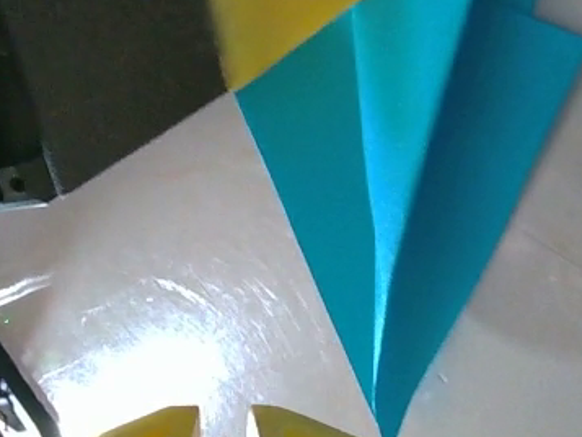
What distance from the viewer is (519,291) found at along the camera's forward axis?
0.416ft

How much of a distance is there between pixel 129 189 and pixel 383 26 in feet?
0.40

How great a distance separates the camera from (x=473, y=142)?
12.2cm

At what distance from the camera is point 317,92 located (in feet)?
0.48

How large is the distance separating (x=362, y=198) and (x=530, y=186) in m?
0.04

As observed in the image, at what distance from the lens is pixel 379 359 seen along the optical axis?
0.15 m

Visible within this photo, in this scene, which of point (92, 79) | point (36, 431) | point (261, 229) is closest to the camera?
point (92, 79)

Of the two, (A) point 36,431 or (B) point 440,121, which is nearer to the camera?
(B) point 440,121

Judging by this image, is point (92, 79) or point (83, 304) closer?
point (92, 79)

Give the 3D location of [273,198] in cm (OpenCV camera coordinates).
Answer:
(-0.5, -0.5, 16.8)

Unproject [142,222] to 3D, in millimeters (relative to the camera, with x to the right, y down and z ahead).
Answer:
(-52, 1, 221)

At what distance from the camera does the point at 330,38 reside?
0.454ft

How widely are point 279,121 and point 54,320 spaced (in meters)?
0.21

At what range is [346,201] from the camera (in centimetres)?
15.0

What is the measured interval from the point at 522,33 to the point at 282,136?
0.06 m

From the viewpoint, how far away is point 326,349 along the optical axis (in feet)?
0.56

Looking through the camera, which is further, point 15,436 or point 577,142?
point 15,436

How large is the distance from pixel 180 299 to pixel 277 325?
1.92 inches

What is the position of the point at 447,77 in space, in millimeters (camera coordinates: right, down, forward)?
(28, -26, 120)

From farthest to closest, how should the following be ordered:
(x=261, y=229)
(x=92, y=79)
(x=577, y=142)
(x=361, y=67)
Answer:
1. (x=261, y=229)
2. (x=361, y=67)
3. (x=577, y=142)
4. (x=92, y=79)

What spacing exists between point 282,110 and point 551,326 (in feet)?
0.24

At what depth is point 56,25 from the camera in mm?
87

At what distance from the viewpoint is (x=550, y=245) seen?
0.12 metres
